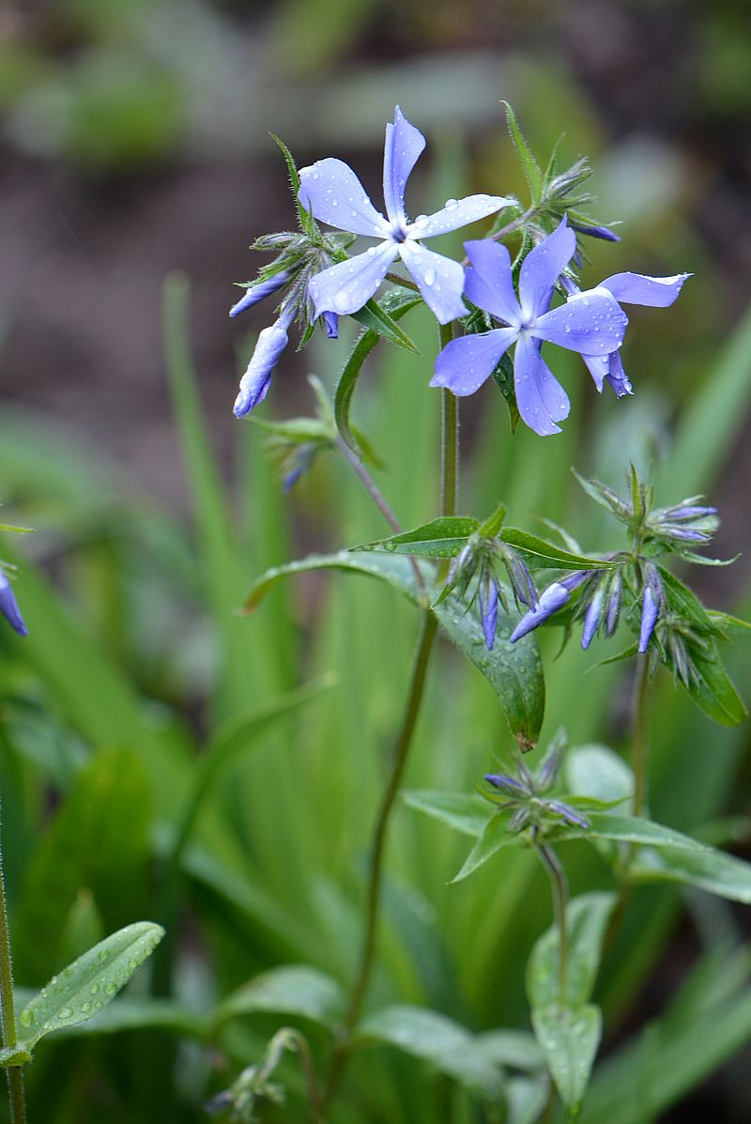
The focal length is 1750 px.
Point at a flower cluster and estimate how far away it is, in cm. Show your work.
Location: (456, 284)
Edges: (257, 244), (672, 301)
Apparent size = √((672 - 257)² + (301 - 244)²) = 419 px
Real size ≈ 5.2 cm
Distance = focal length · real size / apparent size = 1750 · 5.2 / 419 = 21.7 cm
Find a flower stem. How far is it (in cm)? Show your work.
Location: (399, 763)
Edges: (326, 1112), (450, 331)
Apparent size = √((450 - 326)² + (1112 - 331)²) = 791 px
Real size ≈ 11.9 cm
Distance = focal length · real size / apparent size = 1750 · 11.9 / 791 = 26.3 cm
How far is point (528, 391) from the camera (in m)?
0.217
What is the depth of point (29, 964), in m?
0.305
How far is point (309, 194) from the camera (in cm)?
22.0
